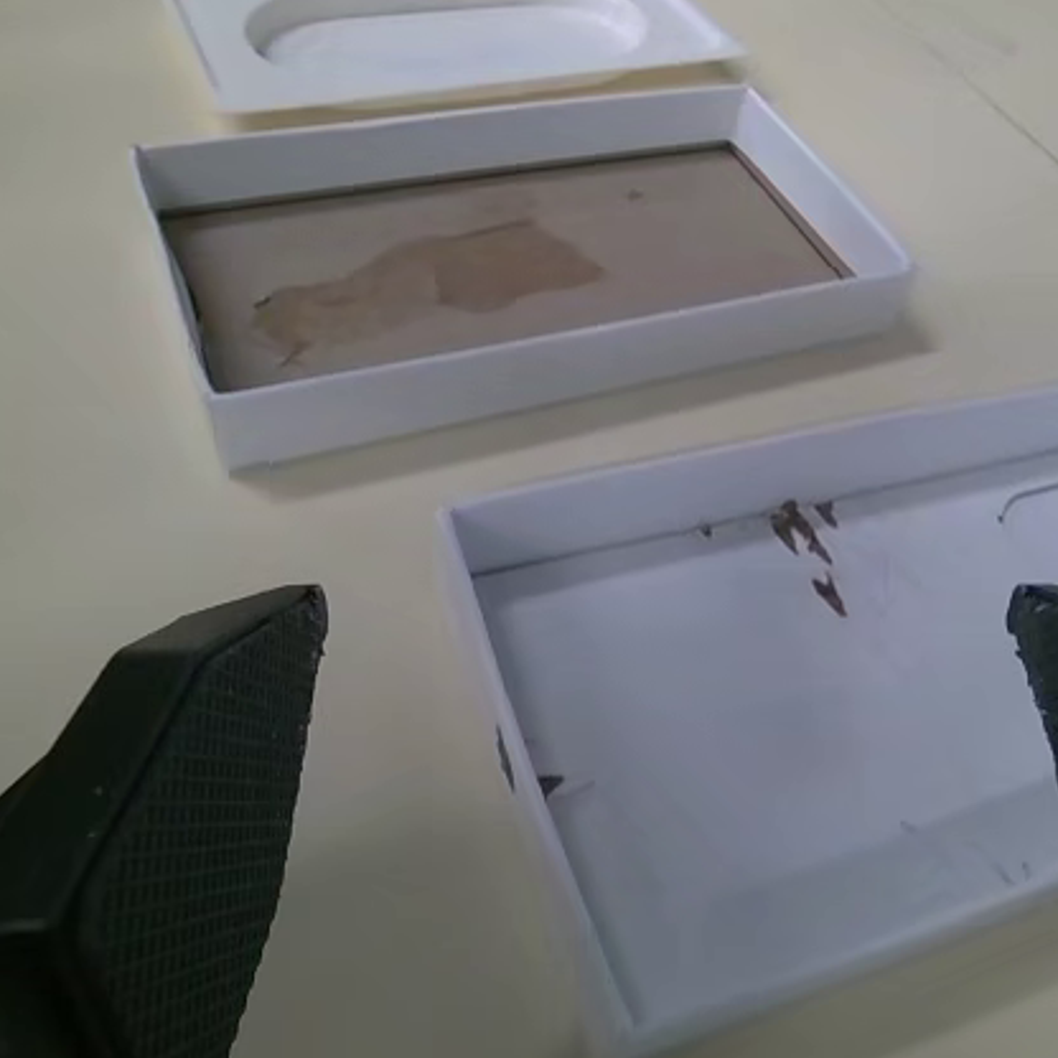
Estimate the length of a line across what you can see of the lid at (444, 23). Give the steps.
Physical size ≈ 17.2 cm
Endpoints: (193, 40), (695, 7)
Size in pixels = √((695 - 193)² + (40 - 7)²) = 503 px
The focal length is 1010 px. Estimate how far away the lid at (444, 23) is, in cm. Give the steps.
Depth = focal length × physical size / size in pixels = 1010 × 17.2 / 503 = 34.5 cm
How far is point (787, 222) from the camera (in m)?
0.291
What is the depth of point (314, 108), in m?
0.295
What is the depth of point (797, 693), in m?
0.193
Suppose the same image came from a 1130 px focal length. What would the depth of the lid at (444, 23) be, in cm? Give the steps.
Depth = focal length × physical size / size in pixels = 1130 × 17.2 / 503 = 38.6 cm
